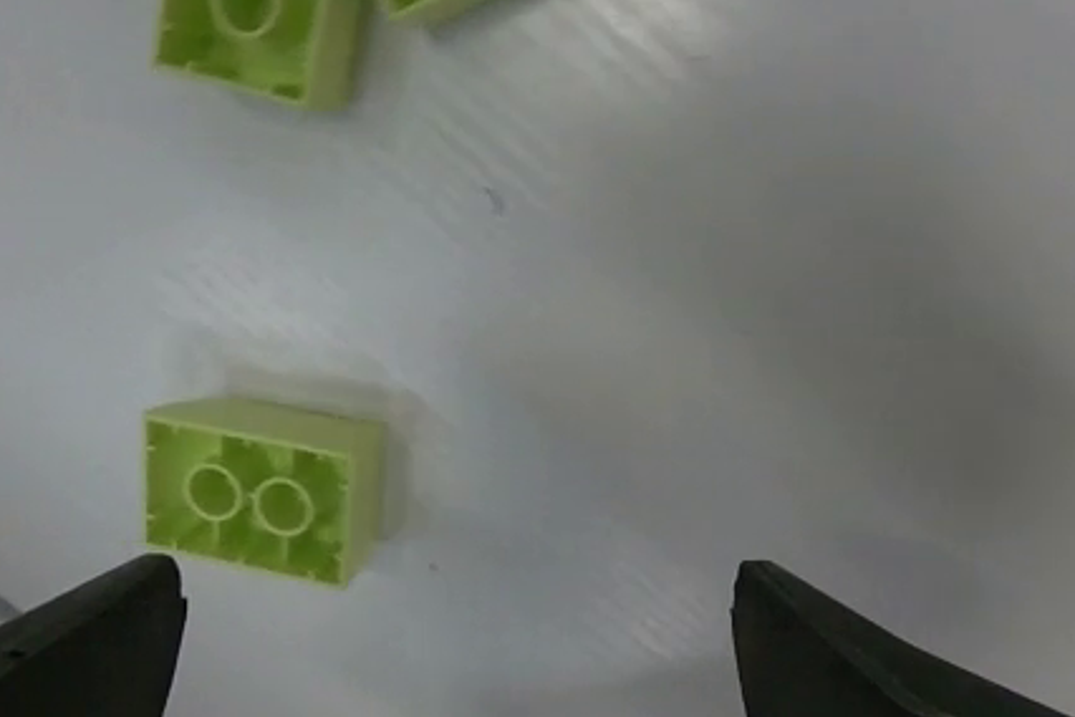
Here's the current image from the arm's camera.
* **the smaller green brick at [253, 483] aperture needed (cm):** 3
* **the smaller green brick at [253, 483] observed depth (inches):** 8
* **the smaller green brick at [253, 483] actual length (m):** 0.05
